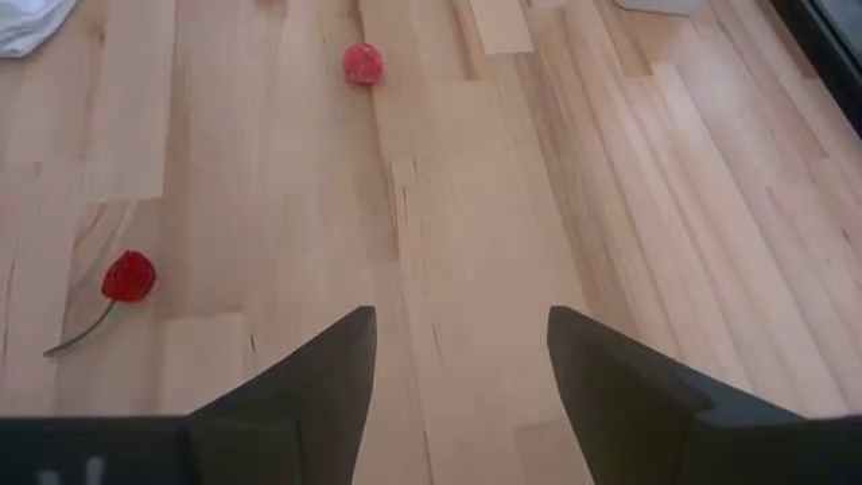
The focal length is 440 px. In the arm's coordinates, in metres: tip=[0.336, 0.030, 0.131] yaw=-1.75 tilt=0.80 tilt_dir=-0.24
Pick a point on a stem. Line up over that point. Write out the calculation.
Stem: pixel (63, 345)
Spot straight below the gripper: (429, 389)
Offset right in the image ≈ -0.196 m
Offset up in the image ≈ 0.018 m
Image right, in the arm's axes = (cos(yaw), sin(yaw)) = (cos(-1.75), sin(-1.75)) = (-0.178, -0.984)
Image up, in the arm's axes = (-sin(yaw), cos(yaw)) = (0.984, -0.178)
Move = offset right × image right + offset up × image up = -0.196 × (-0.178, -0.984) + 0.018 × (0.984, -0.178) = (0.053, 0.190) m
New position = tip + move = (0.336, 0.030) + (0.053, 0.190) = (0.389, 0.220) m
Length of the move = √(0.053² + 0.190²) = 0.197 m
Lined up to begin with (within 0.02 m)? 0.197 ≥ 0.02, so no
